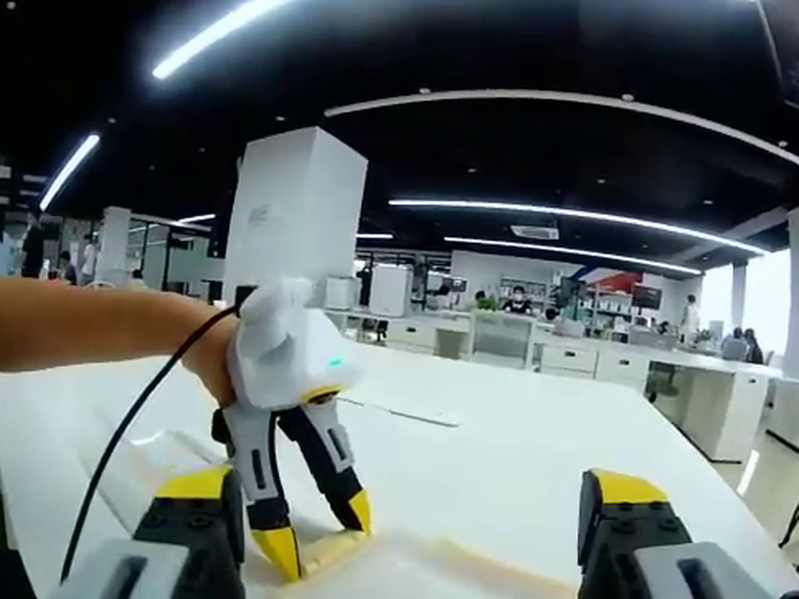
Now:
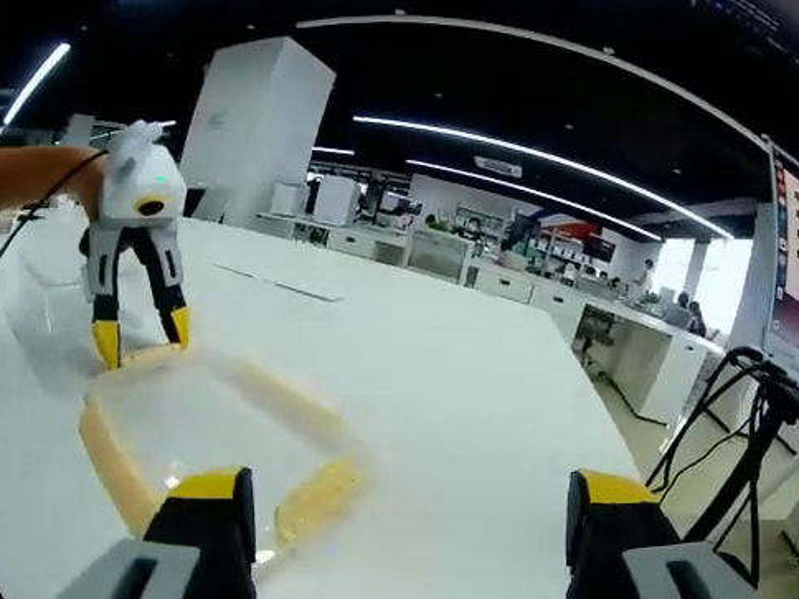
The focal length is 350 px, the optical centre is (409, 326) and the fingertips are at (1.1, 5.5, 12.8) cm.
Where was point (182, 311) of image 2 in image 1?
[359, 496]
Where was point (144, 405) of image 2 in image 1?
out of view
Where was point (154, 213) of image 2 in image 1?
[325, 402]
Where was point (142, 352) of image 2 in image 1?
[322, 549]
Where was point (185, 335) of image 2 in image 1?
[367, 522]
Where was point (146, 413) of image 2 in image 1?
out of view
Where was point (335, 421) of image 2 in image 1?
[566, 591]
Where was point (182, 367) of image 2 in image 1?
[371, 556]
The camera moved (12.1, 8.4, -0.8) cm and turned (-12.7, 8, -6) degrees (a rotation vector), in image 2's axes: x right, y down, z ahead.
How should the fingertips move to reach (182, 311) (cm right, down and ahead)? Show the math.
Match in image 1: (359, 496)
Lens distortion: too large to triangulate
Depth by eye ≈ 26.3 cm
Right of the camera ≈ -20.2 cm
Down from the camera ≈ -1.4 cm
From the fingertips = (right, down, depth) - fingertips = (-20.2, -1.4, 26.3) - (1.1, 5.5, 12.8) = (-21.3, -6.9, 13.5) cm
Between the fingers? no
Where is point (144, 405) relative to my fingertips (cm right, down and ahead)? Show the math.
Match in image 1: out of view, so can't triangulate
Depth by eye ≈ 19.7 cm
Right of the camera ≈ -19.4 cm
Down from the camera ≈ 5.8 cm
From the fingertips = (right, down, depth) - fingertips = (-19.4, 5.8, 19.7) - (1.1, 5.5, 12.8) = (-20.5, 0.3, 6.9) cm
Between the fingers? no
